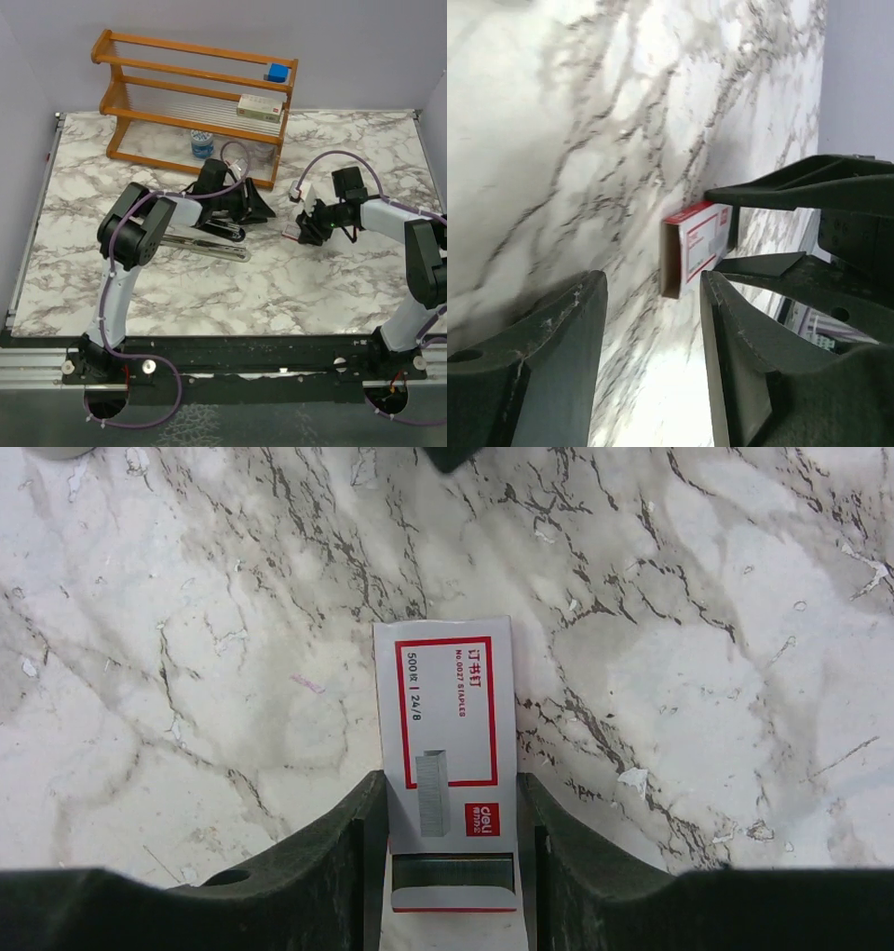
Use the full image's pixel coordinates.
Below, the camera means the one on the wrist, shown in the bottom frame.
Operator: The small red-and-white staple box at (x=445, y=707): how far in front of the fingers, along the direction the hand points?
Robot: About 12 mm.
